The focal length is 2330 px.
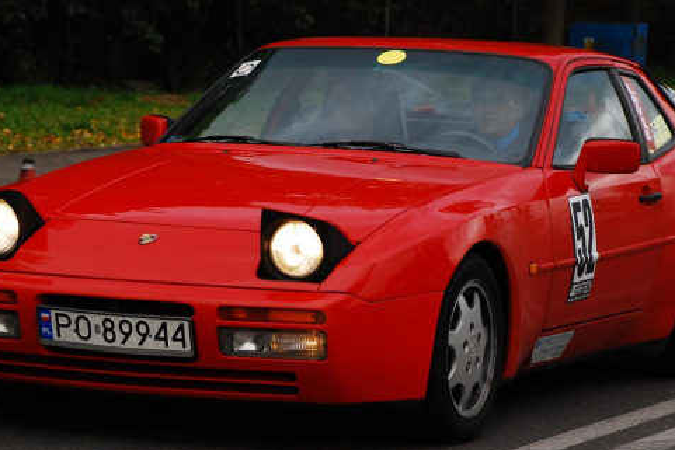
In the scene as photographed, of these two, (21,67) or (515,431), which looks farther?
(21,67)

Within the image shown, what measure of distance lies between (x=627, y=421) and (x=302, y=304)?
188 centimetres

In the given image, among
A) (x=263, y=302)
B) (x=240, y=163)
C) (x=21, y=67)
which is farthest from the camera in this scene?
(x=21, y=67)

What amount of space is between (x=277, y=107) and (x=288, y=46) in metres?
0.51

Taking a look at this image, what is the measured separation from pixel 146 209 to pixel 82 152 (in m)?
13.2

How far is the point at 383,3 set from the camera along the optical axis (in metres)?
37.6

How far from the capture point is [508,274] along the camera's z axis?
773cm

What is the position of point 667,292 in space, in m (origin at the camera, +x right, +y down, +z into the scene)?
(1.30, 0.27, 9.22)

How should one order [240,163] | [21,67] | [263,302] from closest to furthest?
[263,302], [240,163], [21,67]

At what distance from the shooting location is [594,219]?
846 centimetres

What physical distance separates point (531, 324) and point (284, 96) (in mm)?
1591

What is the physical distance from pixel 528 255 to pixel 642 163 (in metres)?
1.49

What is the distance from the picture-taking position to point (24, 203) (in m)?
7.47

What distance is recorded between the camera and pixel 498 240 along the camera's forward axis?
7603 millimetres

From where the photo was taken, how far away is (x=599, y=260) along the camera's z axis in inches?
334

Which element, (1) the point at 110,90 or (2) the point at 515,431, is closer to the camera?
(2) the point at 515,431

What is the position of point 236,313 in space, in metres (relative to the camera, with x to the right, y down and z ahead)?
(-0.30, 0.26, 6.86)

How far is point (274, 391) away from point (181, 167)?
1.31 m

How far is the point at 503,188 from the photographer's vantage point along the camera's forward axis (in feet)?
25.8

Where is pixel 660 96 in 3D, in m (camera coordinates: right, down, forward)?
(1.38, -0.55, 10.01)

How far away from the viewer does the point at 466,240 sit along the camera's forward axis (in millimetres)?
7352

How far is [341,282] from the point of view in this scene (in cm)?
688
